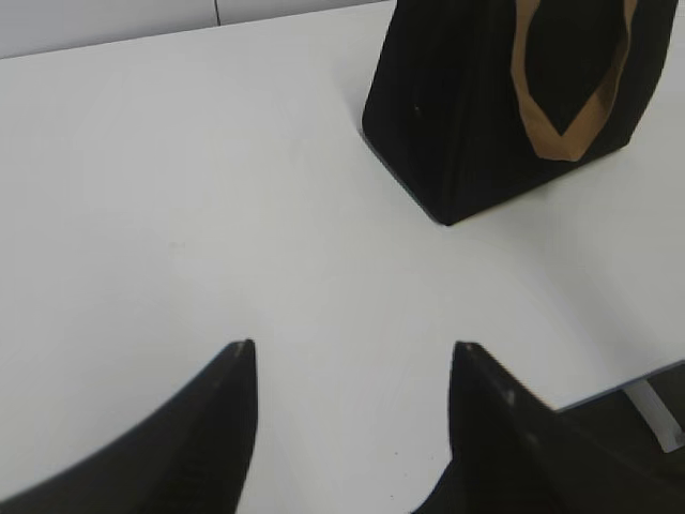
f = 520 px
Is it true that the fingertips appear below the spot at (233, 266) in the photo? yes
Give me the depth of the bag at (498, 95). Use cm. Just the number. 38.3
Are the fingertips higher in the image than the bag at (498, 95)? no
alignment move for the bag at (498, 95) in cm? right by 10.8, up by 3.2
